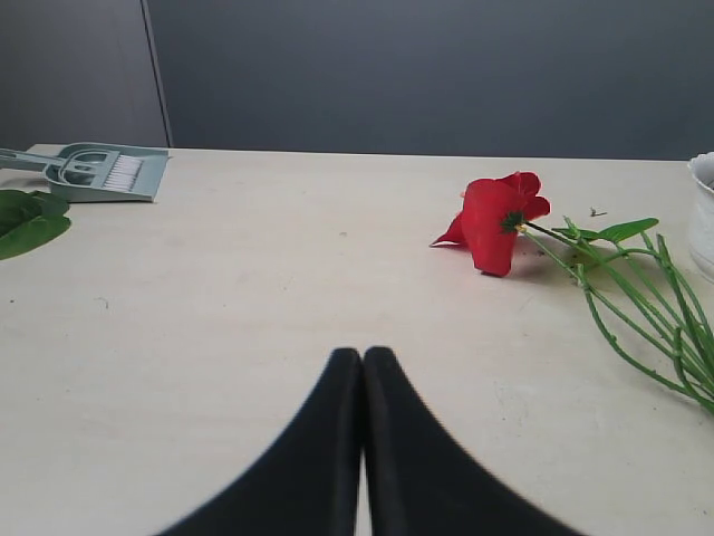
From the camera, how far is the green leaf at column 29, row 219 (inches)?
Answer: About 20.0 inches
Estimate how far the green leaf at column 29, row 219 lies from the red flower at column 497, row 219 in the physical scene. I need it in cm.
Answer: About 41.7 centimetres
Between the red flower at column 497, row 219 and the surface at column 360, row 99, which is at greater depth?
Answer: The surface at column 360, row 99
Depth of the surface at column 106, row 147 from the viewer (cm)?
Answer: About 63.8 centimetres
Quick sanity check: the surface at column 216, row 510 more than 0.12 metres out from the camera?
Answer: No
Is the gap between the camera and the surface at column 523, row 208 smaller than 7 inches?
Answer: No
